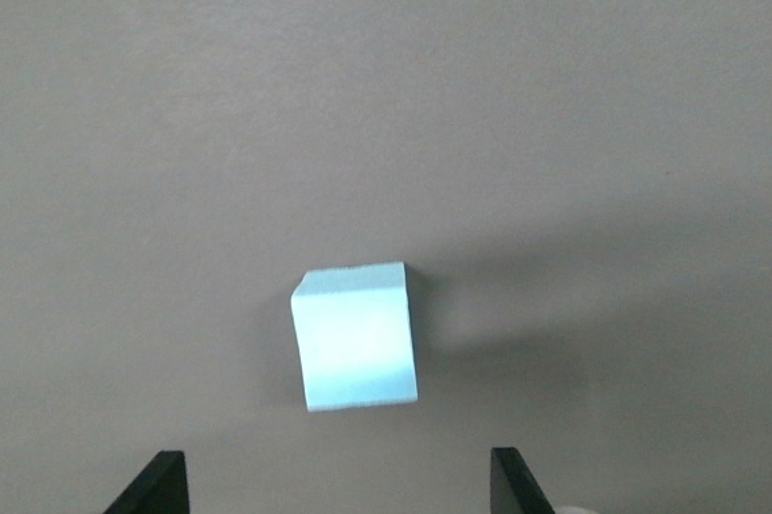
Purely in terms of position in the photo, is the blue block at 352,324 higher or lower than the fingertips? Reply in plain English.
The blue block at 352,324 is higher in the photo.
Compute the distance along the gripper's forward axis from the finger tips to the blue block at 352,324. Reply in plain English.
Depth-wise, along the approach, the blue block at 352,324 lies in front of the fingers by 3.6 in.
